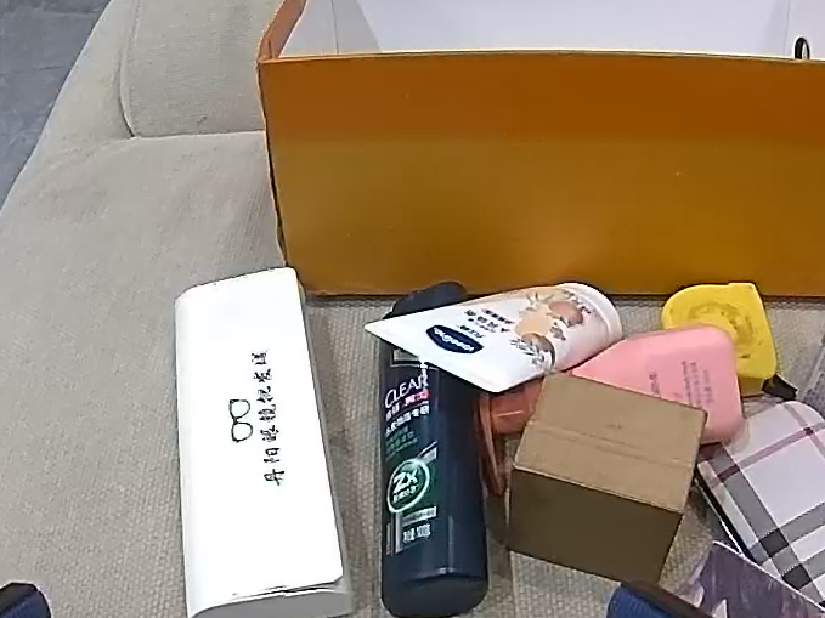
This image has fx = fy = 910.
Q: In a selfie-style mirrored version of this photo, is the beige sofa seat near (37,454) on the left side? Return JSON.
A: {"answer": "no"}
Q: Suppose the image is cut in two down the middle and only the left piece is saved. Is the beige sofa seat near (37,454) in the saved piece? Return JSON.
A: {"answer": "yes"}
